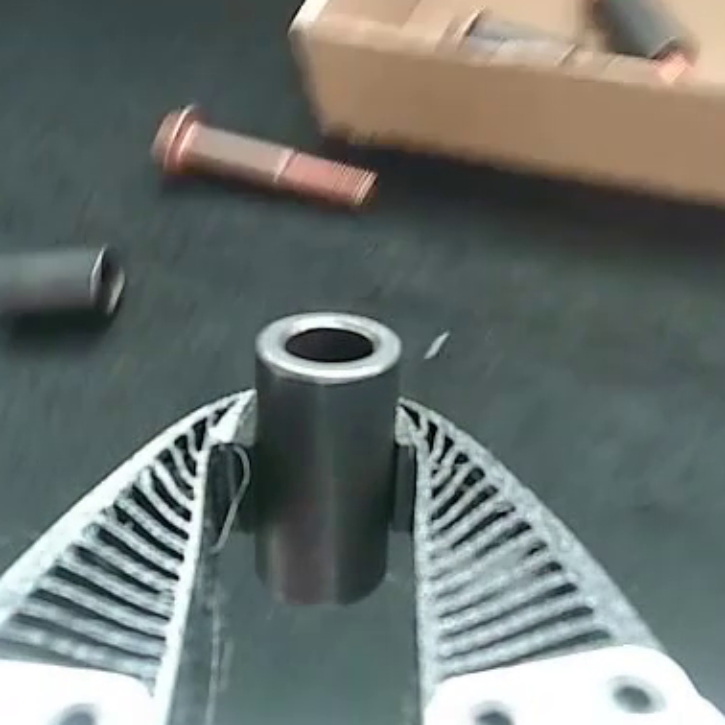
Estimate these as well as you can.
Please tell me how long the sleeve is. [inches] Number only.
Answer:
1.6
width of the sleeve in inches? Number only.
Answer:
0.8
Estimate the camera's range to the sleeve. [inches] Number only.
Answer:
4.5
